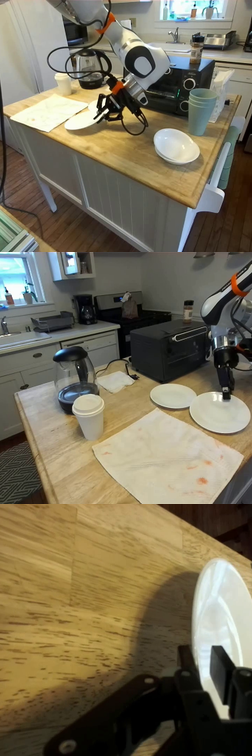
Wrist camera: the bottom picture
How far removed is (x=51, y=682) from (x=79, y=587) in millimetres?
59

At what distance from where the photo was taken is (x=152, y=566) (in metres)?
0.199

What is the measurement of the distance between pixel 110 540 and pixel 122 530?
15mm

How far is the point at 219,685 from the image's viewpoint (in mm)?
148

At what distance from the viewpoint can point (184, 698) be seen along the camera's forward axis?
97mm

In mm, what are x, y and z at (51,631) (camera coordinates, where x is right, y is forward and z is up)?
(-41, 149, -1)

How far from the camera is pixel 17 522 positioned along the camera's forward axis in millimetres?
147

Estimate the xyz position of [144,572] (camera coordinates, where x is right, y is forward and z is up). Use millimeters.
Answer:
(14, 194, 44)

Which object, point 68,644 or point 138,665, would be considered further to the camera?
point 138,665

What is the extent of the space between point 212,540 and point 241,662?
128mm

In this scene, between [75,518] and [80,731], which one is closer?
[80,731]

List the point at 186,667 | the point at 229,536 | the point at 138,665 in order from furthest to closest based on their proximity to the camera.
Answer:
the point at 229,536 > the point at 138,665 > the point at 186,667

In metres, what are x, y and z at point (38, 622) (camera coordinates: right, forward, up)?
(-0.047, 0.145, 0.004)

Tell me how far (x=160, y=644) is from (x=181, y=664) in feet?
0.170

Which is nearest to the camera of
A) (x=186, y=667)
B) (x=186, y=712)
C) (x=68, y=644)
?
(x=186, y=712)

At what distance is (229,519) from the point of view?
1896 mm

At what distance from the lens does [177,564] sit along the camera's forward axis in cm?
21.7

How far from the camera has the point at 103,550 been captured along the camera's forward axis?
0.576 ft

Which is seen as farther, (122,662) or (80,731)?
(122,662)

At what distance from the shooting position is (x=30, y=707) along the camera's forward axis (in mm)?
137

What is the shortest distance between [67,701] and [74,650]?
2.9 cm

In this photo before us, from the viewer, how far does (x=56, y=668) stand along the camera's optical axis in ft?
0.483

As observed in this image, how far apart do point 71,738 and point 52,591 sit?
89 mm
